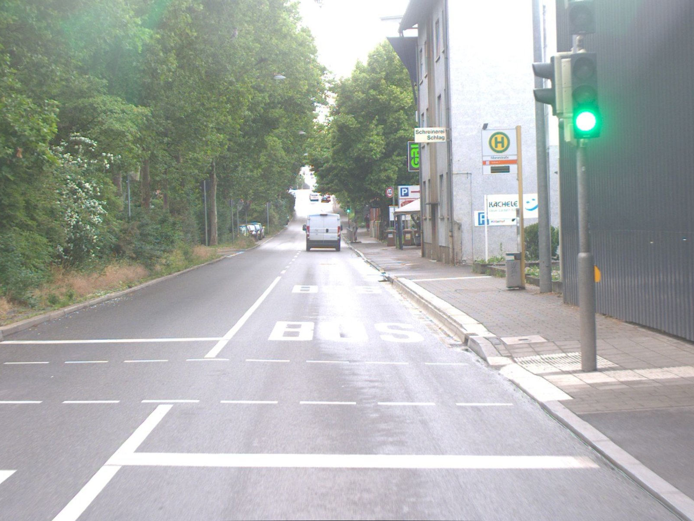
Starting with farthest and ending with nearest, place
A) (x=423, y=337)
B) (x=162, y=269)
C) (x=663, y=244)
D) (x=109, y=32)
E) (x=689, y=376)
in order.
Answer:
(x=162, y=269) → (x=109, y=32) → (x=423, y=337) → (x=663, y=244) → (x=689, y=376)

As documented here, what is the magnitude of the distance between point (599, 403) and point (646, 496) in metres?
4.06

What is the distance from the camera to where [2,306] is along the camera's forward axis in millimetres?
23234

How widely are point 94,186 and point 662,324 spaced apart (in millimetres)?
17037

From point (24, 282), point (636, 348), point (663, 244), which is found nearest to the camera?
point (636, 348)

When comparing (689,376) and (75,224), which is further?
(75,224)

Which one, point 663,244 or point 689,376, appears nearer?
point 689,376

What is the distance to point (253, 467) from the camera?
9.79m

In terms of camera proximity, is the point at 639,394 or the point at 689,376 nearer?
the point at 639,394

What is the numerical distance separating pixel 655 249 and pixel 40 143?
11747 mm

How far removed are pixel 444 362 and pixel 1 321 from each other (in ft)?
27.0

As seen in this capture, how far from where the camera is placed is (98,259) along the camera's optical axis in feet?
109

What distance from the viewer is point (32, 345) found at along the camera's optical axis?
1983 centimetres

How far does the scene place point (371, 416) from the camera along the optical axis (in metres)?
12.5

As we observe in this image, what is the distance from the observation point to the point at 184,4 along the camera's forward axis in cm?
3949

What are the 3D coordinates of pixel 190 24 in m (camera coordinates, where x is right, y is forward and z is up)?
(-4.13, 39.06, 6.14)

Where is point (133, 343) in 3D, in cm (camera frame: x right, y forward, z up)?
(-283, 1973, -110)

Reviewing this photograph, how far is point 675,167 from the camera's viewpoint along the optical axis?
1813 cm

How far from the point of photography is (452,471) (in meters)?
9.71

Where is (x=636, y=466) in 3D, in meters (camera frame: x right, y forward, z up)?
(1.88, 9.67, -1.32)

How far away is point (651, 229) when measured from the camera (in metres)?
19.6

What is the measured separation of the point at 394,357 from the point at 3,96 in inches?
610

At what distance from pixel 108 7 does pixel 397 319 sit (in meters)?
10.6
